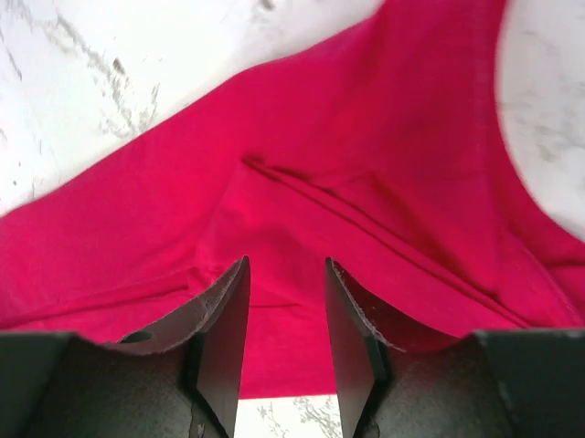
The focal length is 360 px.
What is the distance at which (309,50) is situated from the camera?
0.618 ft

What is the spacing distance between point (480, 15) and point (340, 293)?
14.5 cm

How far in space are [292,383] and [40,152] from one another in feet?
0.989

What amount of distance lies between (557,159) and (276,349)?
8.09 inches

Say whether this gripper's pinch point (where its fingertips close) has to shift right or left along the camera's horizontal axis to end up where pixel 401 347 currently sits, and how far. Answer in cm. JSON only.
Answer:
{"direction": "right", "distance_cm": 2.2}

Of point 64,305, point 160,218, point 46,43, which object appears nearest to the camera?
point 160,218

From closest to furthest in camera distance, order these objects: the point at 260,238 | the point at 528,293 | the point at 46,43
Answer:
the point at 528,293
the point at 260,238
the point at 46,43

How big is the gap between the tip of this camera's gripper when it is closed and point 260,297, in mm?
111

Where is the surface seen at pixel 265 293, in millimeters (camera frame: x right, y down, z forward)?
(-18, 51, 250)

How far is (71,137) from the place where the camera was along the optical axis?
30.4 cm

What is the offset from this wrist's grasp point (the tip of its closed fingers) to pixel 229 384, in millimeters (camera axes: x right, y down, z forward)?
(-15, 25, -50)

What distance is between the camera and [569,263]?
16.9 centimetres

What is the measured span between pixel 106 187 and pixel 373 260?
8.69 inches

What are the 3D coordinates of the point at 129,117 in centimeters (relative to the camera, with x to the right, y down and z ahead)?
(-12.4, -7.9, 27.3)

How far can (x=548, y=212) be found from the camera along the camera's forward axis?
176mm

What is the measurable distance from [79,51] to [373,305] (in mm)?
306

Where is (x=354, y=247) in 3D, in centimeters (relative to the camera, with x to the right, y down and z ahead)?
(3.7, 1.6, 21.1)

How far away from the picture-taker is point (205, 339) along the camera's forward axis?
0.072 m

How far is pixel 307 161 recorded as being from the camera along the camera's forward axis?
0.213 meters

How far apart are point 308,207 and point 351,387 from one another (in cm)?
14.1

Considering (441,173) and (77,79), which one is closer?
(441,173)

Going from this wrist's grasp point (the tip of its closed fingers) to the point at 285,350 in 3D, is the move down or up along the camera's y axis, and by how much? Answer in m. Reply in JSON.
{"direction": "down", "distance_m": 0.073}

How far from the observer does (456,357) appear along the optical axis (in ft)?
0.126

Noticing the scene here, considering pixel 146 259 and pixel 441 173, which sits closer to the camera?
pixel 441 173

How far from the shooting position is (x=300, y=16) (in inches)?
8.05

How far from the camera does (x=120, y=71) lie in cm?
26.7

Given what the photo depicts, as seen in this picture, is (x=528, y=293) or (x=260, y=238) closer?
(x=528, y=293)
